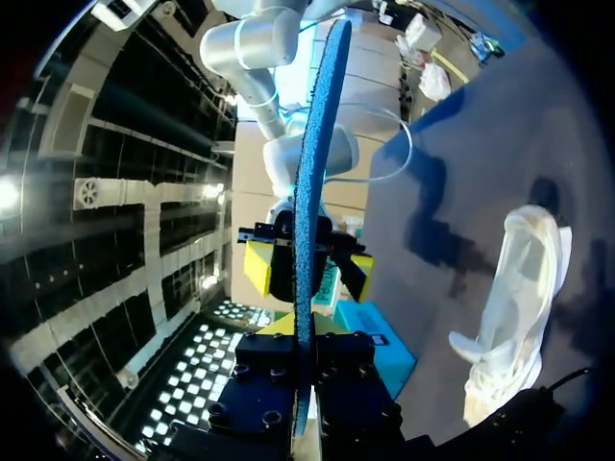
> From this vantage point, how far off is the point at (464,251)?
It's roughly 30.0 centimetres from the lens.
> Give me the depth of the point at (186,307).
I'd estimate 631.1 centimetres.
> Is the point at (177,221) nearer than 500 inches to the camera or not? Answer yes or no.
yes
